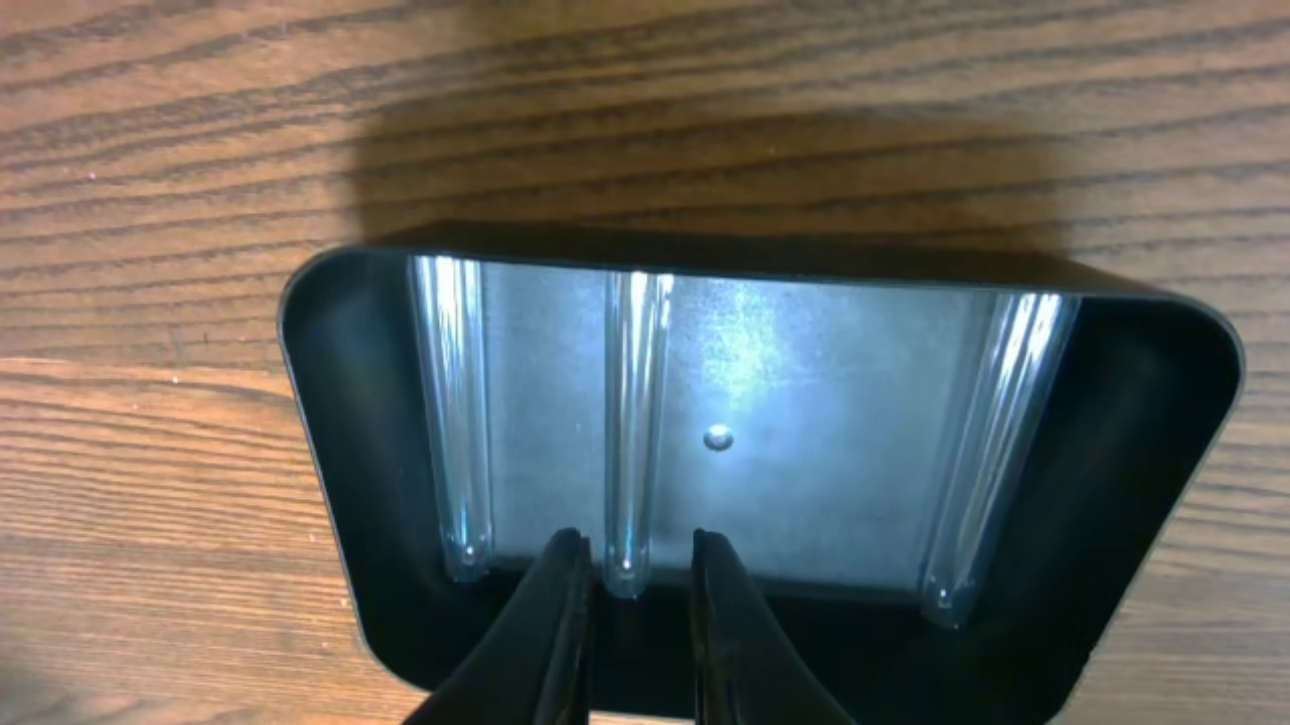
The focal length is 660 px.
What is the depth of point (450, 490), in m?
0.199
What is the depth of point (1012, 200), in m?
0.150
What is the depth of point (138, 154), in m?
0.163
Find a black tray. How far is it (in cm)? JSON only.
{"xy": [1129, 526], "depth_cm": 14.5}
